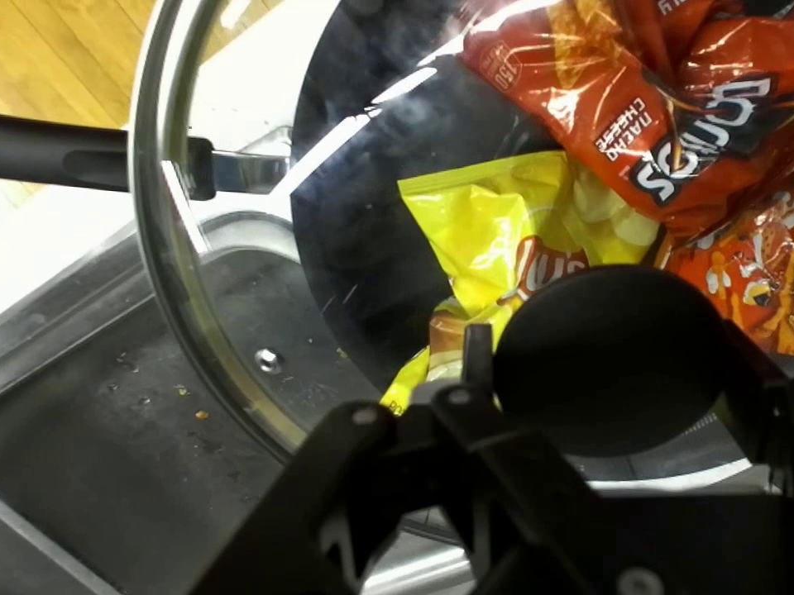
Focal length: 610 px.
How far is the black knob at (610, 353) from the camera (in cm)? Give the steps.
Physical span ≈ 4.9 cm
Edges: (605, 267), (616, 454)
Apparent span = √((616 − 605)² + (454 − 267)²) = 187 px
Distance = focal length × physical span / apparent span = 610 × 4.9 / 187 = 16.0 cm
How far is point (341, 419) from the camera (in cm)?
11.5
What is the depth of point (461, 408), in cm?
12.0
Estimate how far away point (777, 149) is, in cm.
23.2
